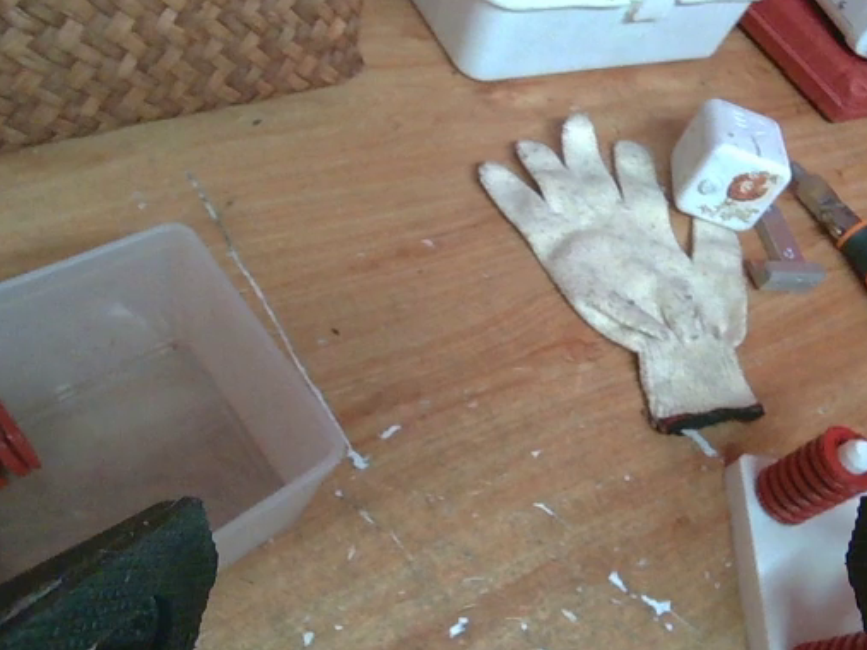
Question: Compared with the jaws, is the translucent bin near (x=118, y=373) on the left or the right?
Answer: left

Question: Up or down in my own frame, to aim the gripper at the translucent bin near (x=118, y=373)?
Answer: down

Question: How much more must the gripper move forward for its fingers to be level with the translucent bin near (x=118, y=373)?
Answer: about 15.7 centimetres

